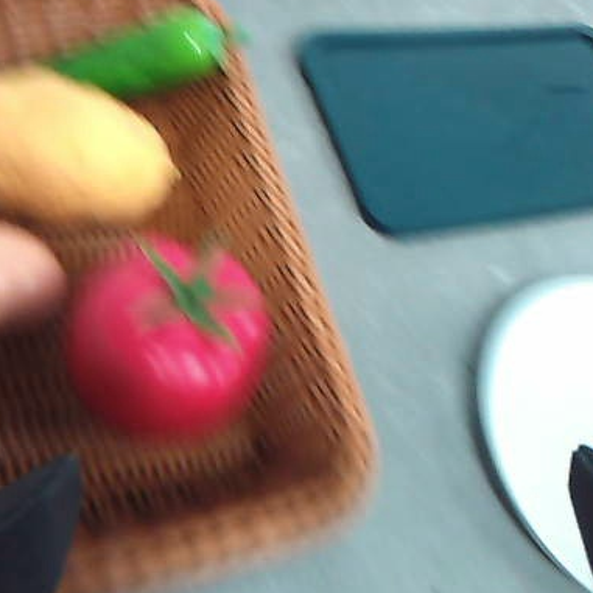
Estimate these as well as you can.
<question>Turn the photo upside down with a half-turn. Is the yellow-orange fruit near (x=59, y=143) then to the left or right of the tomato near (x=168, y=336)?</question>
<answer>right</answer>
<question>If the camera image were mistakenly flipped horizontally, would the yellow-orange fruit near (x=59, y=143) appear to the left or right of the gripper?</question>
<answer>right</answer>
